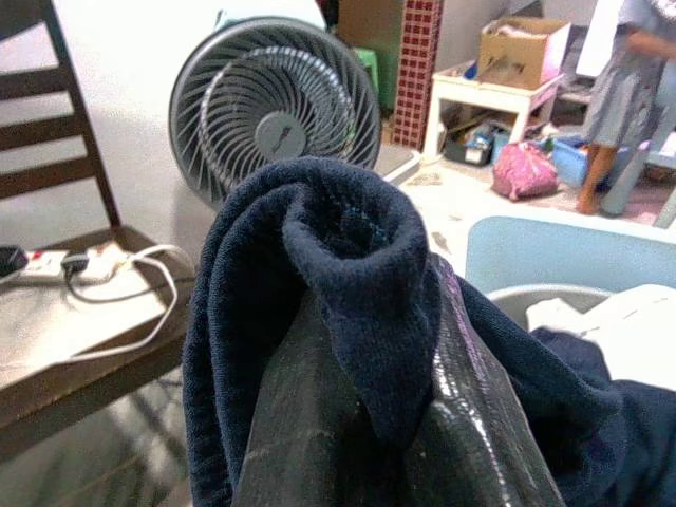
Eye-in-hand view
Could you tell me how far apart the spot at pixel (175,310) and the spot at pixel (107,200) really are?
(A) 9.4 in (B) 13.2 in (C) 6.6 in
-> (B) 13.2 in
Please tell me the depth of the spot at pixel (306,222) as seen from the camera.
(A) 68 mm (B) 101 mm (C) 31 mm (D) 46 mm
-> (A) 68 mm
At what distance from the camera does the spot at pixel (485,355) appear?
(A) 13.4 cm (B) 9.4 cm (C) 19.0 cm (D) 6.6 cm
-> (D) 6.6 cm
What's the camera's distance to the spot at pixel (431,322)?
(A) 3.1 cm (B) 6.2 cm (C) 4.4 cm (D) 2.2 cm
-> (B) 6.2 cm
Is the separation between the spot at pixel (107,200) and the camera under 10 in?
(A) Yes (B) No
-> (B) No
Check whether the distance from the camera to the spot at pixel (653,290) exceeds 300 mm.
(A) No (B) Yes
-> (B) Yes
